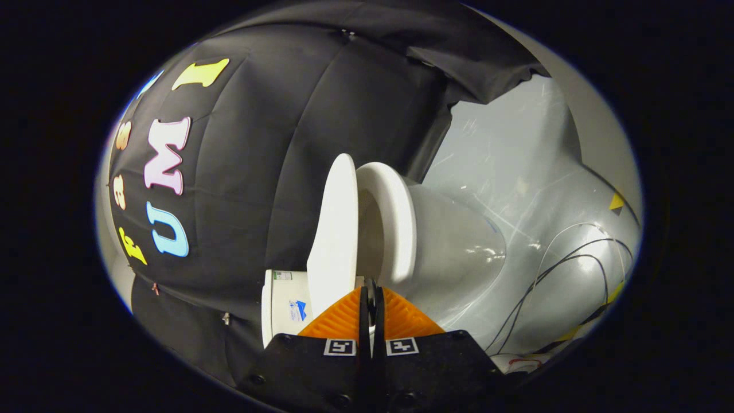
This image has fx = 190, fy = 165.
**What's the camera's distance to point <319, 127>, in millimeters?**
Roughly 654 millimeters.

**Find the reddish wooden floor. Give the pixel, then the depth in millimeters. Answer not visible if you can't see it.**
not visible

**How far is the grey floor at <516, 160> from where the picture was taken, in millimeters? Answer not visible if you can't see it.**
Roughly 450 millimeters.

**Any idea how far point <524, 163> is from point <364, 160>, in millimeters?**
Roughly 654 millimeters.

